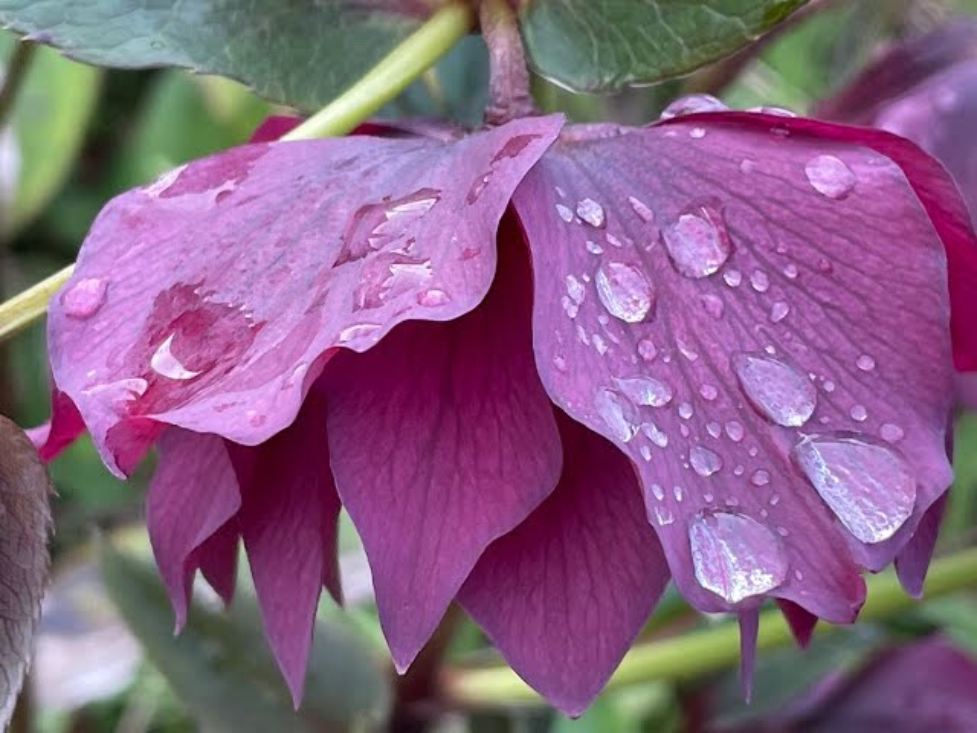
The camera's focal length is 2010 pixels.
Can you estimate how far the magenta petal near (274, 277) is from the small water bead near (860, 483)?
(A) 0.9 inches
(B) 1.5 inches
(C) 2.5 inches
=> B
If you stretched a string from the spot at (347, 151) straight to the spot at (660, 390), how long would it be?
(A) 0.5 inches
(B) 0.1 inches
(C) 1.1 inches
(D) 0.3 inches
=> C
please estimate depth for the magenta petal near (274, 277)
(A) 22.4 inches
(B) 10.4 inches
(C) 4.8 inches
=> C
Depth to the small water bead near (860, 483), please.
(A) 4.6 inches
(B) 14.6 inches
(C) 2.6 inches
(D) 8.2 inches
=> A
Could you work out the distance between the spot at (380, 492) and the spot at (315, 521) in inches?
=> 0.3 inches
